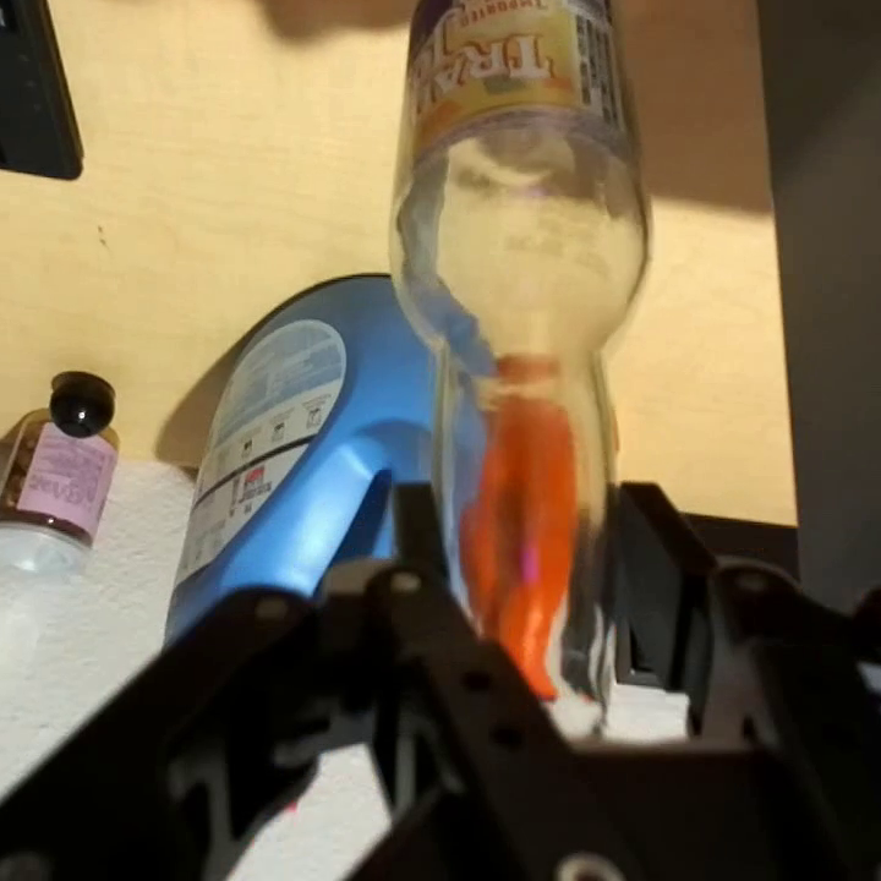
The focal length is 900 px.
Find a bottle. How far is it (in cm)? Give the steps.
Pixel: (50, 499)
Edges: (26, 571), (91, 375)
Size in the image = √((91 − 26)² + (571 − 375)²) = 206 px
Physical size ≈ 16.7 cm
Distance from the camera = focal length × physical size / size in the image = 900 × 16.7 / 206 = 73.0 cm
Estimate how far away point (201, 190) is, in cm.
51.0
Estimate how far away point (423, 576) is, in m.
0.13
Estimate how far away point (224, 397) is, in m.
0.60
